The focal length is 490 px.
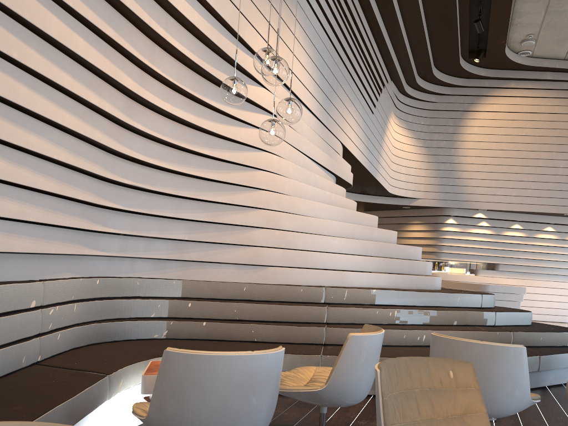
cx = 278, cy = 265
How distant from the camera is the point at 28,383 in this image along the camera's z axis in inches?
106

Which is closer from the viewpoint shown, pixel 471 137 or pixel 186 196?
pixel 186 196

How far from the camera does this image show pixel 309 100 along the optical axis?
18.2ft

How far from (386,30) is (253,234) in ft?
20.2

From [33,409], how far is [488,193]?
1155 cm

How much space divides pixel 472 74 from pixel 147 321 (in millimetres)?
10376

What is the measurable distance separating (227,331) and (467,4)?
7.84m

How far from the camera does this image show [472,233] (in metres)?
12.4

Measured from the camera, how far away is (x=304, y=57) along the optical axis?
208 inches

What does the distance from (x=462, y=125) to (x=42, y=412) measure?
464 inches

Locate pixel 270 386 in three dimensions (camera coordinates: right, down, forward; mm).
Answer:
(-34, 521, 2115)

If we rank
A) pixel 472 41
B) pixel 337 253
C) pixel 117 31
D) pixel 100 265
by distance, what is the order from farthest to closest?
pixel 472 41
pixel 337 253
pixel 100 265
pixel 117 31

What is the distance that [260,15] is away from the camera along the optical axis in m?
4.16

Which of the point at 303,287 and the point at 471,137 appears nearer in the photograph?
the point at 303,287

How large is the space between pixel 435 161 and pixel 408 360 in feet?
35.1

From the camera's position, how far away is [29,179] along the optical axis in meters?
2.62

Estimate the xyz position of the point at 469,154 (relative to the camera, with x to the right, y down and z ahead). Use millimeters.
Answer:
(4609, -2686, 11787)

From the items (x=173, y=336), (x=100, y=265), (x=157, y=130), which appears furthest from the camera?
(x=173, y=336)

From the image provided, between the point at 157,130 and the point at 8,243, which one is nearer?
the point at 8,243

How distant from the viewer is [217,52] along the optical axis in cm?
377

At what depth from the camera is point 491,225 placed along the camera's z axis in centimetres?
1224

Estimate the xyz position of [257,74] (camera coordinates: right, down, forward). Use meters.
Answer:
(-0.18, -1.67, 4.27)

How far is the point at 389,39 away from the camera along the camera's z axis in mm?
9074
